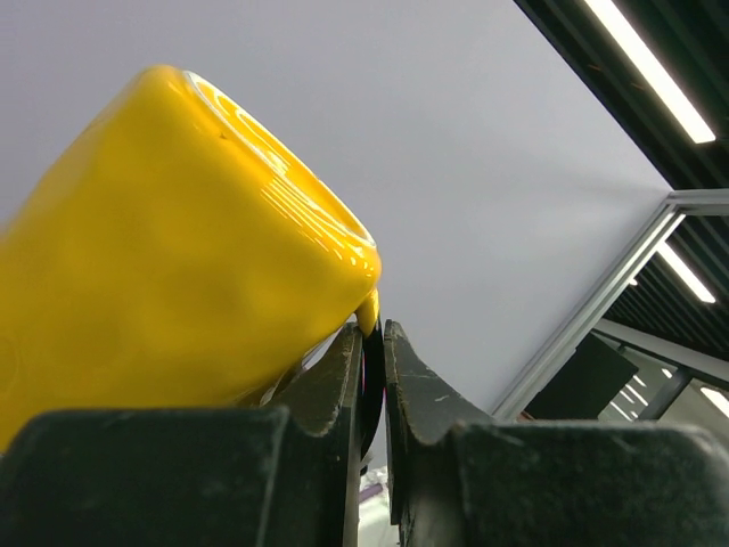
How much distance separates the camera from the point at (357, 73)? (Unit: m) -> 0.616 meters
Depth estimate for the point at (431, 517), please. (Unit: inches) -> 1.3 inches
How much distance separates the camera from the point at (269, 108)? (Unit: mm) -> 604 millimeters
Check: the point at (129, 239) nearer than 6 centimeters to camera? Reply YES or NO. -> NO
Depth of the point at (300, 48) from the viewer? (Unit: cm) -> 59.1 centimeters
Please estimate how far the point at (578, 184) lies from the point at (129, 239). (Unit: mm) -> 772 millimeters
